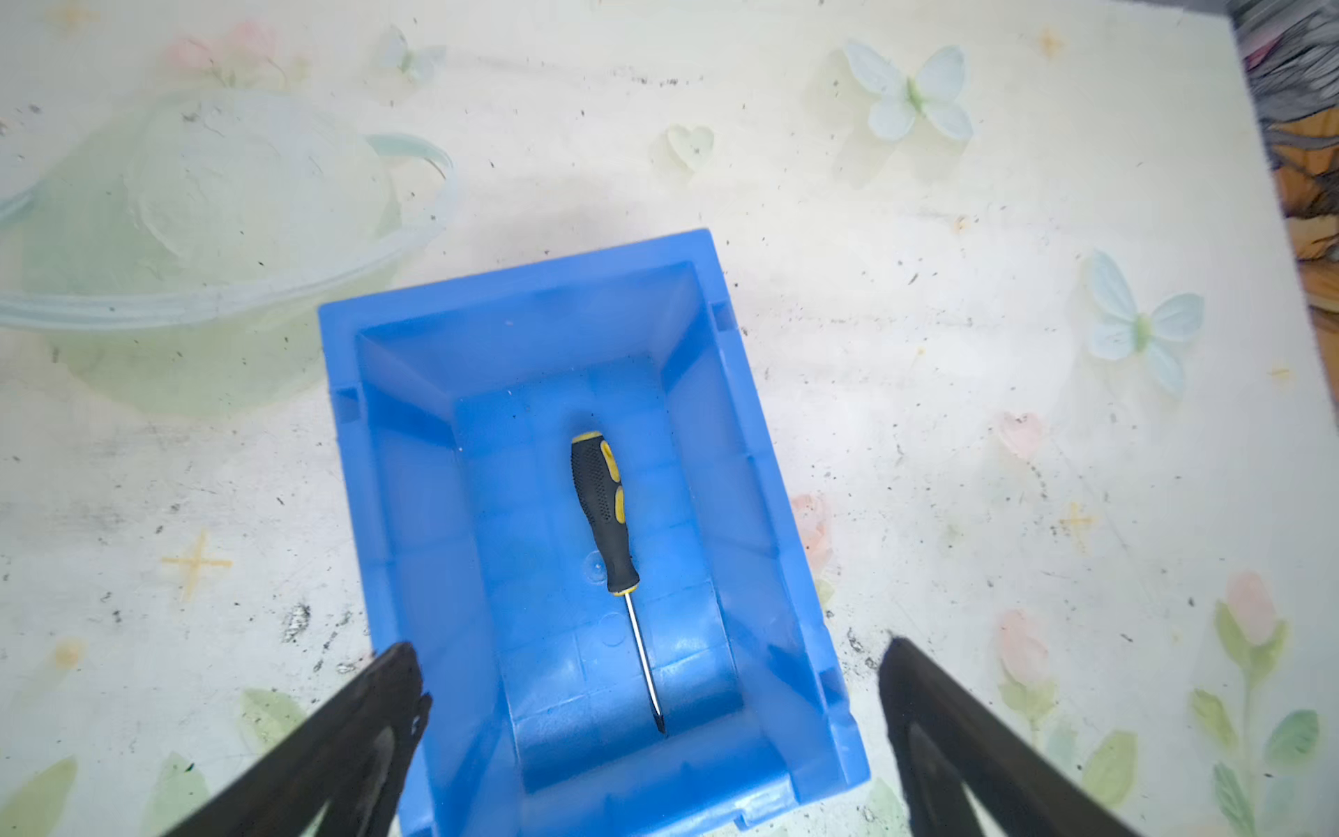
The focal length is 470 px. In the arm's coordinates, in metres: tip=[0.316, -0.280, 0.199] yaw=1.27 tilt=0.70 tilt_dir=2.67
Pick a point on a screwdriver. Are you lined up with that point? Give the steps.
Screwdriver: at (606, 521)
Going straight down, the gripper lands at: (607, 577)
Offset right in the image ≈ -0.001 m
Offset up in the image ≈ 0.028 m
Image right, in the arm's axes = (cos(yaw), sin(yaw)) = (cos(1.27), sin(1.27)) = (0.296, 0.955)
Image up, in the arm's axes = (-sin(yaw), cos(yaw)) = (-0.955, 0.296)
Move = offset right × image right + offset up × image up = -0.001 × (0.296, 0.955) + 0.028 × (-0.955, 0.296) = (-0.027, 0.007) m
Target = tip + move = (0.316, -0.280) + (-0.027, 0.007) = (0.289, -0.273) m
Length of the move = √((-0.027)² + 0.007²) = 0.028 m
Lined up (within 0.02 m)? 0.028 ≥ 0.02, so no
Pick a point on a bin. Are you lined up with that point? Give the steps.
Bin: at (404, 508)
Going straight down, the gripper lands at: (607, 577)
Offset right in the image ≈ -0.083 m
Offset up in the image ≈ 0.034 m
Image right, in the arm's axes = (cos(yaw), sin(yaw)) = (cos(1.27), sin(1.27)) = (0.296, 0.955)
Image up, in the arm's axes = (-sin(yaw), cos(yaw)) = (-0.955, 0.296)
Move = offset right × image right + offset up × image up = -0.083 × (0.296, 0.955) + 0.034 × (-0.955, 0.296) = (-0.057, -0.069) m
Target = tip + move = (0.316, -0.280) + (-0.057, -0.069) = (0.259, -0.349) m
Length of the move = √((-0.057)² + (-0.069)²) = 0.089 m
Lined up (within 0.02 m)? 0.089 ≥ 0.02, so no
